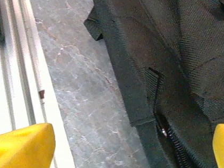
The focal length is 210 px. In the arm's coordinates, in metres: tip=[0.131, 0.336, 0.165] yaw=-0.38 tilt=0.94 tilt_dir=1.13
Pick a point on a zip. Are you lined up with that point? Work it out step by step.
Zip: pixel (173, 141)
Spot straight below the gripper: (122, 151)
Gap right in the image ≈ 0.030 m
Gap up in the image ≈ 0.001 m
Image right, in the arm's axes = (cos(yaw), sin(yaw)) = (cos(-0.38), sin(-0.38)) = (0.929, -0.371)
Image up, in the arm's axes = (-sin(yaw), cos(yaw)) = (0.371, 0.929)
Move = gap right × image right + gap up × image up = 0.030 × (0.929, -0.371) + 0.001 × (0.371, 0.929) = (0.028, -0.010) m
Target = tip + move = (0.131, 0.336) + (0.028, -0.010) = (0.159, 0.326) m
Distance to move = √(0.028² + (-0.010)²) = 0.030 m
Lined up (within 0.02 m)? 0.030 ≥ 0.02, so no
